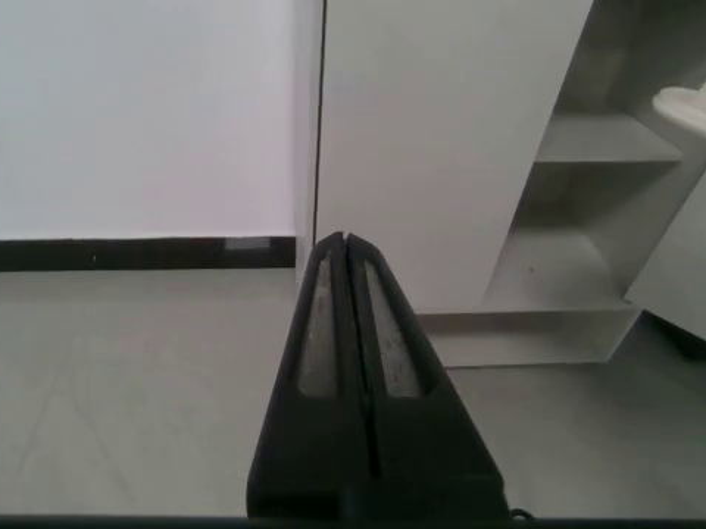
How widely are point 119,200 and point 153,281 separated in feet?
0.565

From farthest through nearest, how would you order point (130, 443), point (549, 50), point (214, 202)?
point (214, 202) > point (130, 443) > point (549, 50)

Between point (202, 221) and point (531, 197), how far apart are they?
0.663 meters

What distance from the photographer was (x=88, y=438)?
69.1 cm

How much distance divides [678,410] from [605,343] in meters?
0.162

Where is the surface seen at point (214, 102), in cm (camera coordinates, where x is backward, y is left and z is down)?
(-78.8, 23.7, -27.5)

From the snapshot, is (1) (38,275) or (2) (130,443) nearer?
(2) (130,443)

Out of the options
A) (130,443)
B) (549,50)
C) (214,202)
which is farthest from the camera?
(214,202)

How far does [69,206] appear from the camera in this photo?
855 millimetres

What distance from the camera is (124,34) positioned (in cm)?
70.7

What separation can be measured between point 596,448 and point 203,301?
2.405ft

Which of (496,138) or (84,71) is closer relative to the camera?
(496,138)

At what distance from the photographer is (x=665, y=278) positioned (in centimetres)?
78.2

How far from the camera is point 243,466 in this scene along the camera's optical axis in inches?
25.85

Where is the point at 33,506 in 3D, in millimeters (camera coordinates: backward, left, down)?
(-583, 425, 322)

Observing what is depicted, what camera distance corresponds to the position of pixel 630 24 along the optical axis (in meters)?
0.805

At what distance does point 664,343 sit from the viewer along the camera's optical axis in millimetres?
998

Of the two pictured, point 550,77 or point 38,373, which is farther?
point 38,373

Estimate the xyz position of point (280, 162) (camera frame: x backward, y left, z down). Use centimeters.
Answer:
(-87.3, 13.8, -18.8)

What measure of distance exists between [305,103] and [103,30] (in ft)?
1.277

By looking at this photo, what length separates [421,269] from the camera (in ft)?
2.345

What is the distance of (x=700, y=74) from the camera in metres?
0.697

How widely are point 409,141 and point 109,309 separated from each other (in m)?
0.649
